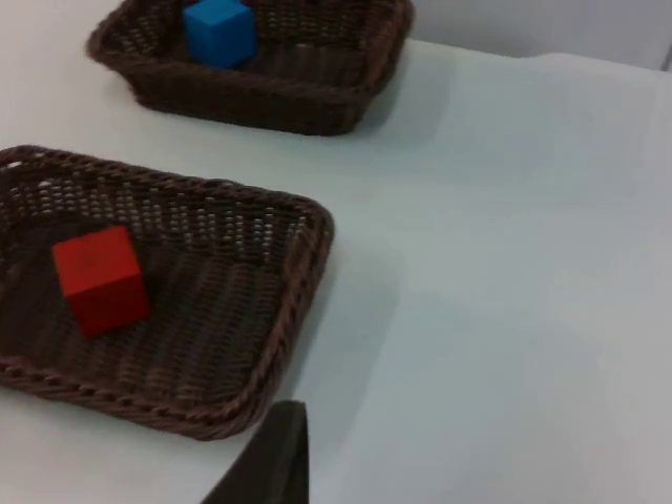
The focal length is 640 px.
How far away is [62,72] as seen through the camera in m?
0.70

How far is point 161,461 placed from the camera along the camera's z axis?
40.6 cm

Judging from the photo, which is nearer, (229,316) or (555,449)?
(555,449)

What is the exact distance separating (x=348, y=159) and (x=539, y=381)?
0.896 ft

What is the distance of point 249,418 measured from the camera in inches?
14.38

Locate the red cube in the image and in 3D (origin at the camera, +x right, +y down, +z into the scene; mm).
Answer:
(100, 278), at (-156, 6, 429)

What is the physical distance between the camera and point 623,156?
595mm

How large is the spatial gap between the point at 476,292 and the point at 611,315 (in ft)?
0.32

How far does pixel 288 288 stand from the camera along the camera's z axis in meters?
0.48

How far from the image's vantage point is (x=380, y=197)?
0.56m

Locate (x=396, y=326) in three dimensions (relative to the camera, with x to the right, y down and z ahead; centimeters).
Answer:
(4.6, 4.2, 47.2)

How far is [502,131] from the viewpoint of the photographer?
2.042 feet

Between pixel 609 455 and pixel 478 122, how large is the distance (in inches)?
13.75

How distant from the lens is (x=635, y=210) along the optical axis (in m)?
0.55

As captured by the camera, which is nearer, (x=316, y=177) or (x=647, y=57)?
(x=316, y=177)

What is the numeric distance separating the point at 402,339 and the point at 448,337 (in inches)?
1.32

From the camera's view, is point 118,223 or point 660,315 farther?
point 118,223

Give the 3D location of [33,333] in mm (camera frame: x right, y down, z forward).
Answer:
(-216, 46, 463)
